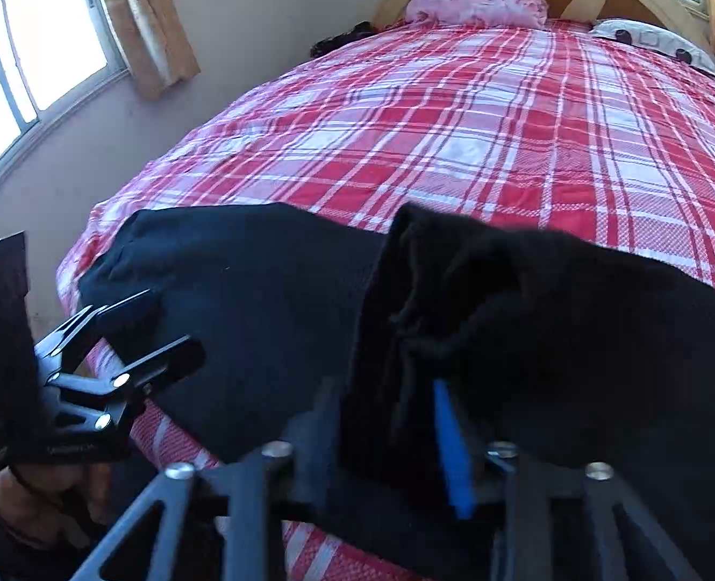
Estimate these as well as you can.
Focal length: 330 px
Q1. How far away does point (x=134, y=307) sit from the point where this was shot? A rough figure will do.
A1. 21 cm

Q2. how far is it point (x=493, y=193) to point (x=134, y=307)
A rough figure will do.
A2. 28 cm

Q3. How far is point (x=493, y=193) beyond point (x=217, y=431) as seen from the camera? A rough figure will do.
A3. 6 cm

